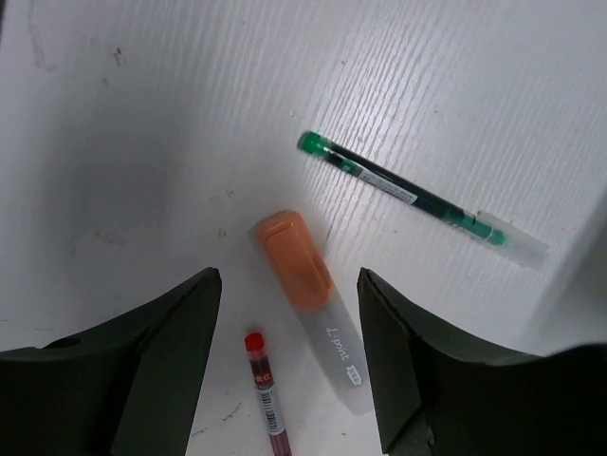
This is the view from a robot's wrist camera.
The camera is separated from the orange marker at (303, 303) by 7.0 inches.
